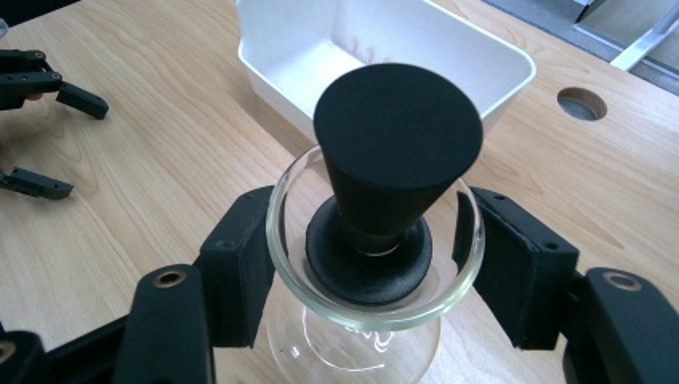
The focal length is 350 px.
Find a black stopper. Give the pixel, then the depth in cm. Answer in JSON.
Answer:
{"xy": [397, 151], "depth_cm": 5.1}

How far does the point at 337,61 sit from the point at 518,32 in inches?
9.20

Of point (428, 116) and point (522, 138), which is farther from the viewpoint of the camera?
point (522, 138)

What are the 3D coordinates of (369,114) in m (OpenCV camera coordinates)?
(0.005, -0.012, 0.054)

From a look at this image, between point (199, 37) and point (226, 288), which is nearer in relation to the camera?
point (226, 288)

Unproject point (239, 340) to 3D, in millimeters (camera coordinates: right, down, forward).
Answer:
(-21, 32, 75)

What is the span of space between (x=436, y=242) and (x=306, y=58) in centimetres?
34.9

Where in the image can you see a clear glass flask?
[332, 338]

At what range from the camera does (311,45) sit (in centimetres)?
39.2

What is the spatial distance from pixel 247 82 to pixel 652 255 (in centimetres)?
40.2

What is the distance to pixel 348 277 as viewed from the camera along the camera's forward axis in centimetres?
8.3

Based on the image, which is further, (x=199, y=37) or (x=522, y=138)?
(x=199, y=37)

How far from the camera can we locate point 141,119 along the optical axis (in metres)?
0.348

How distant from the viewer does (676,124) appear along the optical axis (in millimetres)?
351

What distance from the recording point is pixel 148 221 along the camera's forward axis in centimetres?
29.0

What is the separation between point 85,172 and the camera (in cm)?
31.5

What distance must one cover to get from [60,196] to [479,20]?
49.3cm

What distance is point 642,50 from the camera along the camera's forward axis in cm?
131.6

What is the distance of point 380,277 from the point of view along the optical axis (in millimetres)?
83
